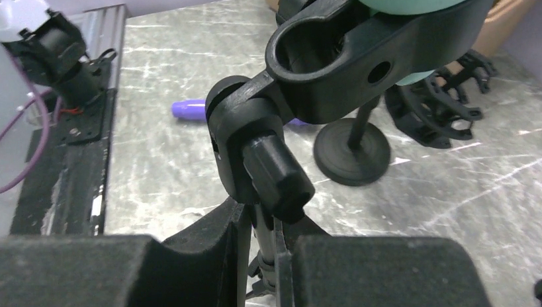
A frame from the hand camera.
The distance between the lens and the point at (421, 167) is 401 mm.
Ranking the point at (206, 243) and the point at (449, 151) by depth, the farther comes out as the point at (449, 151).
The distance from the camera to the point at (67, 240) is 35 mm.
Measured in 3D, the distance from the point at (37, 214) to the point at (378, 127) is 508 mm.
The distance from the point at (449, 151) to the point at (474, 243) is 131 mm.
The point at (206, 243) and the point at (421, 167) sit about 401 mm from each other.
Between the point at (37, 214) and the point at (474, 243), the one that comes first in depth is the point at (474, 243).
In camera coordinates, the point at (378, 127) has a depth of 441 mm.
